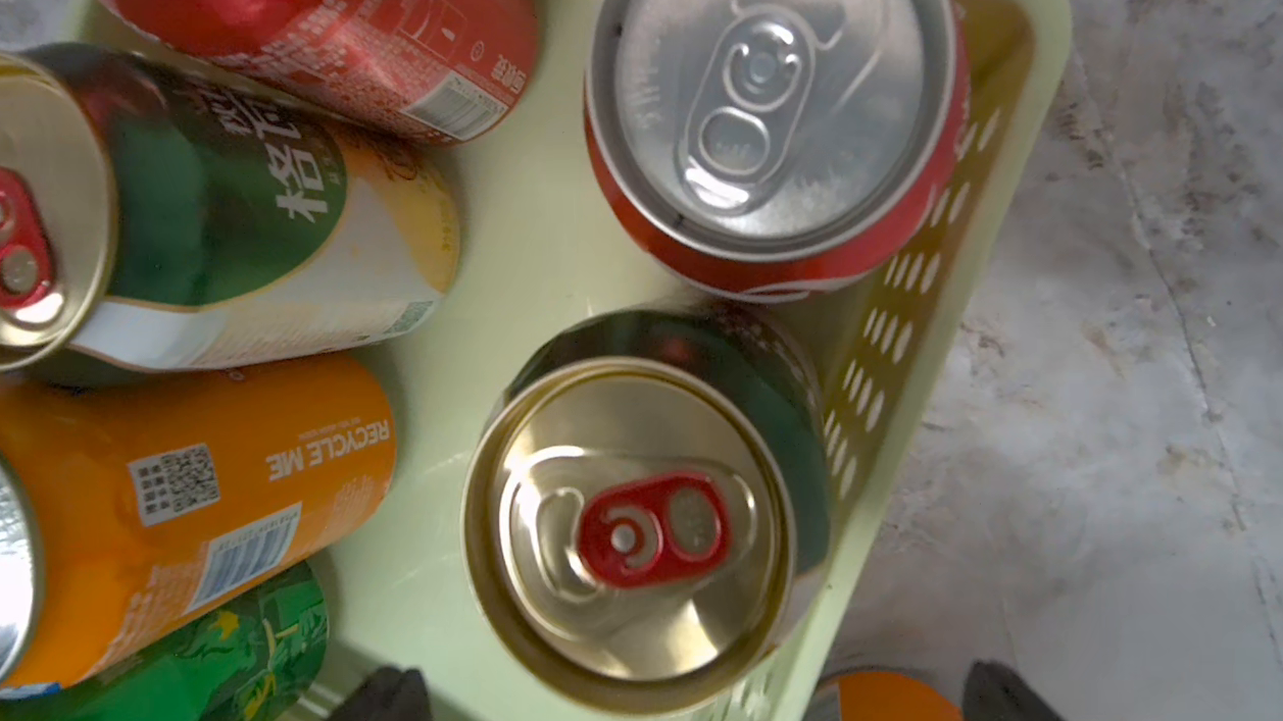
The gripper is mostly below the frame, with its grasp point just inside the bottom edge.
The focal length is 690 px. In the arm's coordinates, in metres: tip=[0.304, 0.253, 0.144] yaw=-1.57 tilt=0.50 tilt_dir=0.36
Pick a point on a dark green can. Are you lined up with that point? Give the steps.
Dark green can: pixel (640, 529)
Where the gripper would land: (716, 652)
Error right in the image ~ -0.012 m
Error up in the image ~ 0.018 m
Image right, in the arm's axes = (cos(yaw), sin(yaw)) = (cos(-1.57), sin(-1.57)) = (0.001, -1.000)
Image up, in the arm's axes = (-sin(yaw), cos(yaw)) = (1.000, 0.001)
Move = error right * image right + error up * image up = -0.012 * (0.001, -1.000) + 0.018 * (1.000, 0.001) = (0.018, 0.012) m
Goal = tip + move = (0.304, 0.253) + (0.018, 0.012) = (0.322, 0.265) m
Distance to move = sqrt(0.018**2 + 0.012**2) = 0.022 m
Lined up (within 0.02 m)? 0.022 >= 0.02, so no
